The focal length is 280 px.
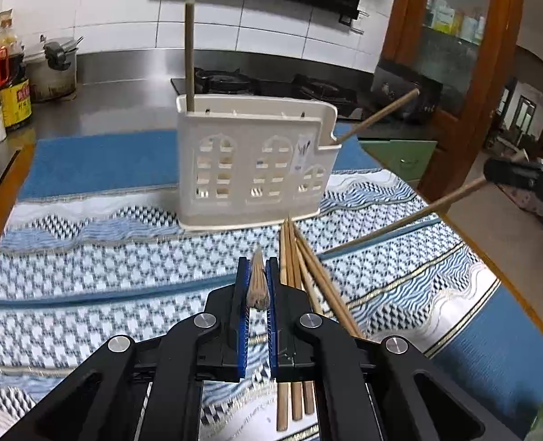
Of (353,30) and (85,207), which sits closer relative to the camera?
(85,207)

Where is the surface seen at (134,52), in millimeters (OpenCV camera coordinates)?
(-494, -598, 782)

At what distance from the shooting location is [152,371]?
0.065m

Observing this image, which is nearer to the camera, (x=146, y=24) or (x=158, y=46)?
(x=146, y=24)

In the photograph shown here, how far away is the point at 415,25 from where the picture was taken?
41.59 inches

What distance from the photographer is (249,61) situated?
3.303ft

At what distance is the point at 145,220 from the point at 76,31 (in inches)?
35.46

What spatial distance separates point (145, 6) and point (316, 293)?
1.046 meters

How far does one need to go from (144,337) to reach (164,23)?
3.382ft

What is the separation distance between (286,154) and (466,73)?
1270mm

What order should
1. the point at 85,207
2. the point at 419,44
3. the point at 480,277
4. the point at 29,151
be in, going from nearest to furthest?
the point at 85,207
the point at 480,277
the point at 29,151
the point at 419,44

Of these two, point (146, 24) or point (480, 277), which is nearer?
point (480, 277)

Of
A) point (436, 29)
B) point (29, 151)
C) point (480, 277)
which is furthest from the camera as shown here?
point (436, 29)

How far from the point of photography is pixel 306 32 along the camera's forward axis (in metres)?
1.034

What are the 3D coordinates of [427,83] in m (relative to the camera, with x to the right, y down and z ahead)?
(0.658, -0.548, 0.924)

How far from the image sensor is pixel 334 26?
1.064m

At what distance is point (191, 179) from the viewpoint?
277mm

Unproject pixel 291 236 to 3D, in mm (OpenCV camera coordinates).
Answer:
(24, 19, 330)

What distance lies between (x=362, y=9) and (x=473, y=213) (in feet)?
7.138

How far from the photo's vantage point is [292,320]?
0.281 ft

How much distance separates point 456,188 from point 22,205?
1687 mm

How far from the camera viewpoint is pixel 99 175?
0.355 metres

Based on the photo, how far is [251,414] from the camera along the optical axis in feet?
0.598
